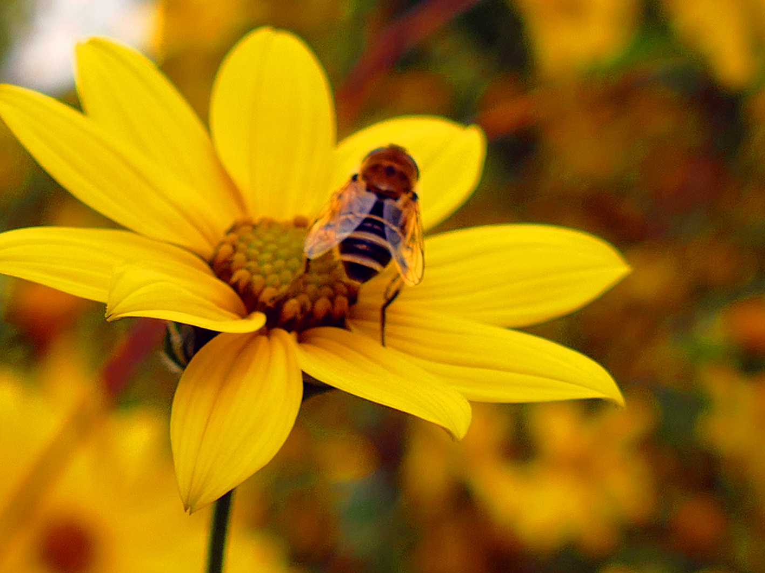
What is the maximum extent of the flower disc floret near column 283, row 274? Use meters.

~0.012 metres

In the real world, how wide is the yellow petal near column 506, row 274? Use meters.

~0.009 metres

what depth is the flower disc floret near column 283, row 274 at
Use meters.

~0.087 metres

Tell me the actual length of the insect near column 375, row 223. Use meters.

~0.016 metres

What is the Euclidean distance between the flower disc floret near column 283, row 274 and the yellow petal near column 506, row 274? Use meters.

~0.019 metres

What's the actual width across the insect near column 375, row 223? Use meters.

~0.009 metres

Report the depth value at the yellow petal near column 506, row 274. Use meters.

~0.089 metres

